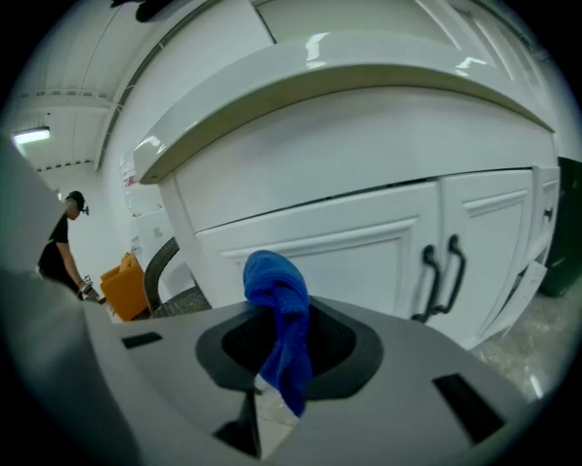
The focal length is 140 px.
I need the actual distance from the white cabinet door at (351,259) to the spot at pixel (194,191), not the on-screen one.
A: 12.6 cm
B: 19.9 cm
B

Quick one: the spot at pixel (409,278) nearer the lens than the spot at pixel (308,328)?
A: No
B: Yes
A

Farther one, the spot at pixel (215,189) or the spot at pixel (351,163)?
A: the spot at pixel (351,163)
B: the spot at pixel (215,189)
B

Does the spot at pixel (297,148) appear deeper in the image than the spot at pixel (258,305)?
A: Yes
B: No
A

depth of the white cabinet door at (351,259)
A: 13.6 cm
B: 6.7 cm
A

In this picture, how far from the camera is the spot at pixel (194,191)?
A: 14.5 cm
B: 29.0 cm
C: 58.0 cm
D: 115.9 cm
A

Distance, the spot at pixel (409,278) to the spot at pixel (351,163)?
A: 14.5 cm
B: 24.6 cm
C: 8.6 cm
A

